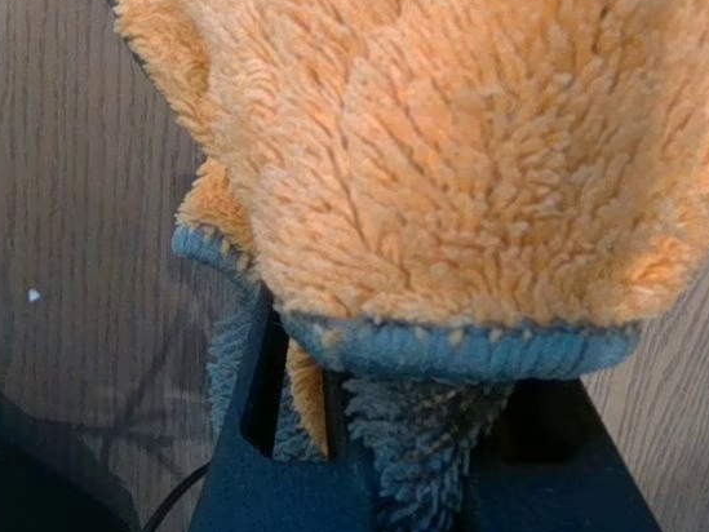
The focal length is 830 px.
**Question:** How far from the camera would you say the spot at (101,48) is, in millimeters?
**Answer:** 429 millimeters or so.

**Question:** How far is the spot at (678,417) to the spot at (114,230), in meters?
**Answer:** Close to 0.37 meters.

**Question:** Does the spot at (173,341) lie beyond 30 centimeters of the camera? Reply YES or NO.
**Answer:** YES

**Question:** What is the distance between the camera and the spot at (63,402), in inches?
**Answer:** I'd estimate 21 inches.

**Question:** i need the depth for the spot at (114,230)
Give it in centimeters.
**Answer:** Its depth is about 48 centimeters.

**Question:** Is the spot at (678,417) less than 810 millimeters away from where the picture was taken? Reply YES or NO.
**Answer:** YES

